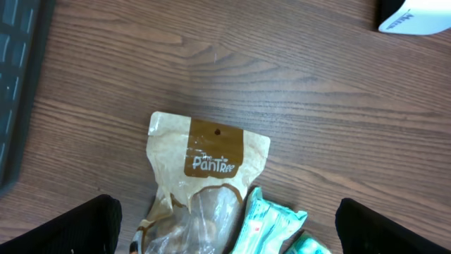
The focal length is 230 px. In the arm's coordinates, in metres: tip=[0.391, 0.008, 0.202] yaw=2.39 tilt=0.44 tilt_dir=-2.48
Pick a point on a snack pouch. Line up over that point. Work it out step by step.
Snack pouch: at (207, 155)
Going straight down, the gripper lands at: (214, 155)
Gap right in the picture ≈ -0.008 m
Gap up in the picture ≈ 0.000 m
Picture right, in the arm's axes = (cos(yaw), sin(yaw)) = (cos(2.39), sin(2.39)) = (-0.731, 0.683)
Picture up, in the arm's axes = (-sin(yaw), cos(yaw)) = (-0.683, -0.731)
Move = gap right × picture right + gap up × picture up = -0.008 × (-0.731, 0.683) + 0.000 × (-0.683, -0.731) = (0.006, -0.005) m
Goal = tip + move = (0.391, 0.008) + (0.006, -0.005) = (0.397, 0.003) m
Length of the move = √(0.006² + (-0.005)²) = 0.008 m
Already lined up (within 0.02 m)? 0.008 < 0.02, so yes
